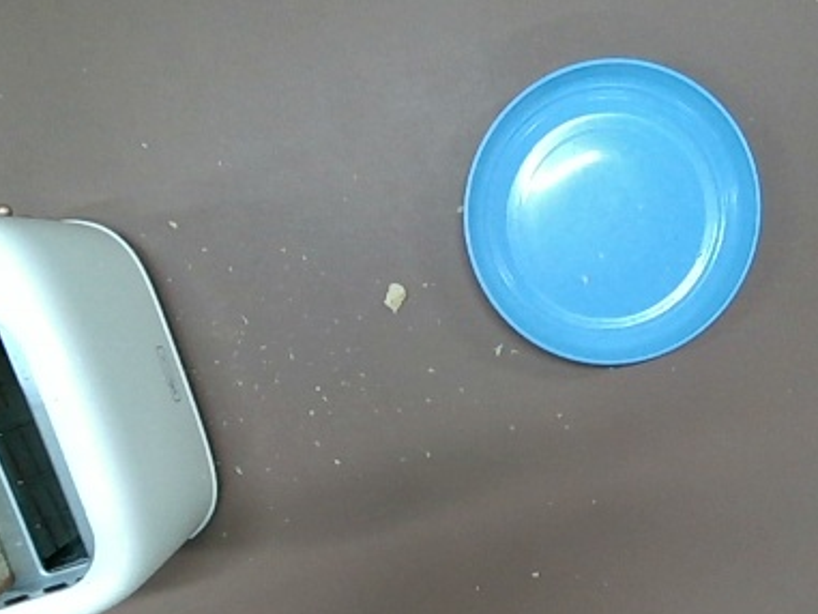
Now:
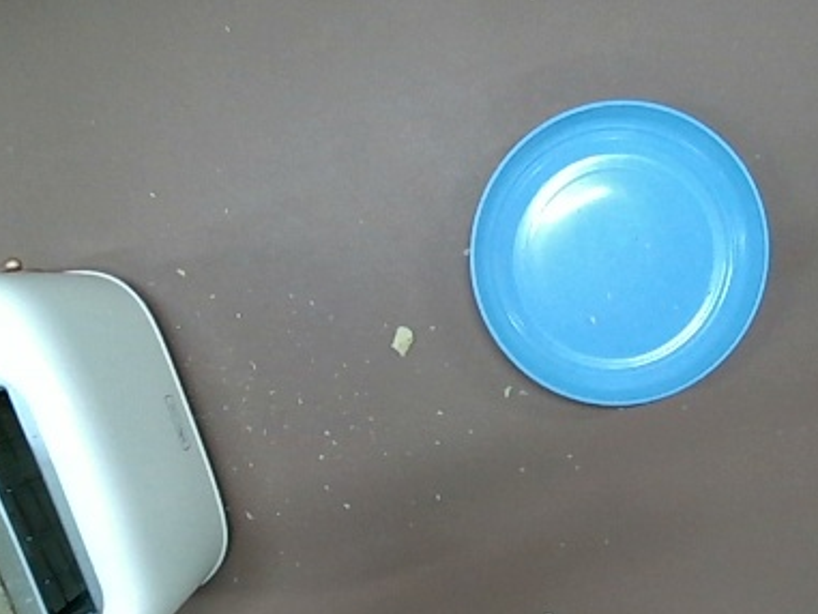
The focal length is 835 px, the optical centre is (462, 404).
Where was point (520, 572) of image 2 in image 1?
[508, 530]
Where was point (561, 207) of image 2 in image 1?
[555, 166]
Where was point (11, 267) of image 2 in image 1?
[2, 212]
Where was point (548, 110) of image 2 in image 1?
[544, 68]
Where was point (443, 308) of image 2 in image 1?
[436, 265]
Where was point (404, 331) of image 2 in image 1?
[397, 288]
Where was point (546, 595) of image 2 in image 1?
[533, 554]
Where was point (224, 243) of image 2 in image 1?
[216, 196]
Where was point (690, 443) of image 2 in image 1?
[678, 404]
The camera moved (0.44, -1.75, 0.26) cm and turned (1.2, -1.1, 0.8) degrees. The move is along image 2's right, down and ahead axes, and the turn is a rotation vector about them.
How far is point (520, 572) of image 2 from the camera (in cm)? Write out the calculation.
Same point in image 1: (508, 530)
Lens distortion: small
Corrected for the turn = (508, 530) rotated by (-1.2, 1.1, -0.8) degrees = (526, 547)
Disparity in y = 547 − 572 = -25 px
Pixels from centre = 547 − 404 = 143 px
Depth = (focal length × move down − pixels from centre × move ahead) ÷ disparity = (835 × (-1.75) − 143 × 0.26) ÷ (-25) = (-1461.25 − 37.18) ÷ (-25) = -1498.43 ÷ (-25) = 59.9 cm
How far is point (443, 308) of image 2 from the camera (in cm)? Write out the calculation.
Same point in image 1: (436, 265)
Lens distortion: small
Corrected for the turn = (436, 265) rotated by (-1.2, 1.1, -0.8) degrees = (450, 283)
Disparity in y = 283 − 308 = -25 px
Pixels from centre = 283 − 404 = -121 px
Depth = (focal length × move down − pixels from centre × move ahead) ÷ disparity = (835 × (-1.75) − (-121) × 0.26) ÷ (-25) = (-1461.25 − (-31.46)) ÷ (-25) = -1429.79 ÷ (-25) = 57.2 cm
